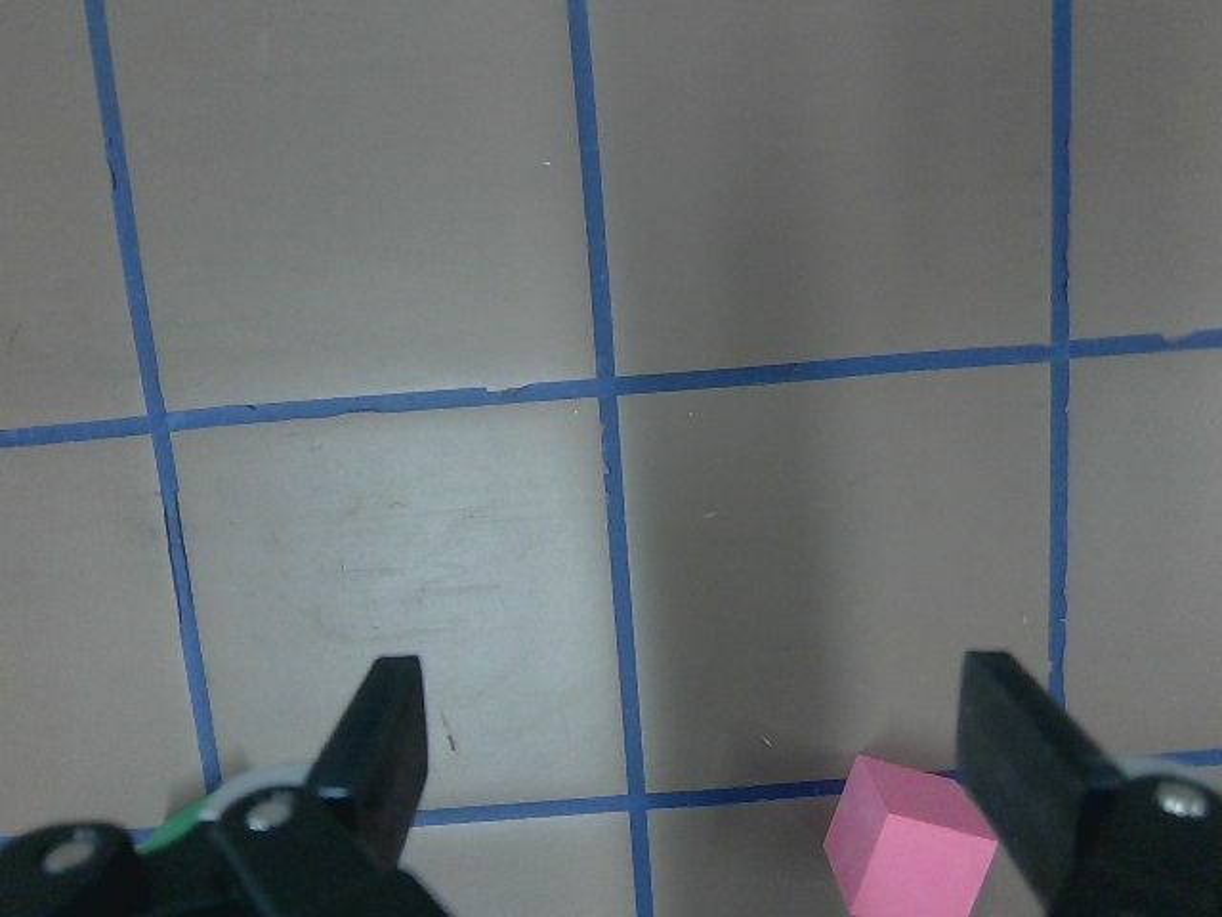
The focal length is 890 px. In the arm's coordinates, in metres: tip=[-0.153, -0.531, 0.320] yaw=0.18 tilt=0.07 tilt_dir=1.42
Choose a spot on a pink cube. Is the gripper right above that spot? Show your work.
Pink cube: at (909, 845)
Spot straight below the gripper: (648, 445)
Error right in the picture ≈ 0.127 m
Error up in the picture ≈ -0.196 m
Picture right, in the arm's axes = (cos(yaw), sin(yaw)) = (cos(0.18), sin(0.18)) = (0.984, 0.179)
Picture up, in the arm's axes = (-sin(yaw), cos(yaw)) = (-0.179, 0.984)
Move = error right · picture right + error up · picture up = 0.127 · (0.984, 0.179) + (-0.196) · (-0.179, 0.984) = (0.160, -0.170) m
Target = tip + move = (-0.153, -0.531) + (0.160, -0.170) = (0.007, -0.701) m
Distance to move = √(0.160² + (-0.170)²) = 0.233 m
Lined up (within 0.02 m)? 0.233 ≥ 0.02, so no
